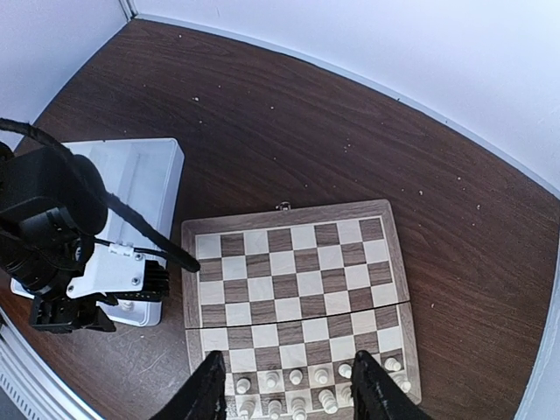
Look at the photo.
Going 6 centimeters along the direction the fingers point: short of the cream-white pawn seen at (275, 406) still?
yep
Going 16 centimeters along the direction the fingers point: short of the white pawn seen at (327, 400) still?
nope
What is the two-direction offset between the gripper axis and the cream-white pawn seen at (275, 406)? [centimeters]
1.3 centimeters left and 25.4 centimeters down
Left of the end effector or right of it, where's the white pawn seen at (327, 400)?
right
